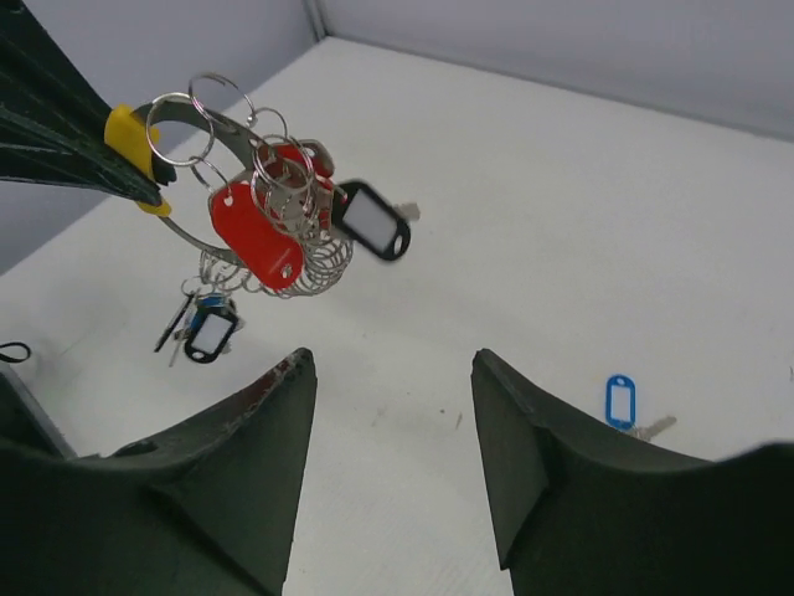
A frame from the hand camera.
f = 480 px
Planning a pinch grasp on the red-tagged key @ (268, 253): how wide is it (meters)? I'd estimate 0.017 meters.
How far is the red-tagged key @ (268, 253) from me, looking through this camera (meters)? Estimated at 0.182 meters.
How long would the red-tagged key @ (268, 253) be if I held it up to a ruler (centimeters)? It measures roughly 4.3 centimeters.
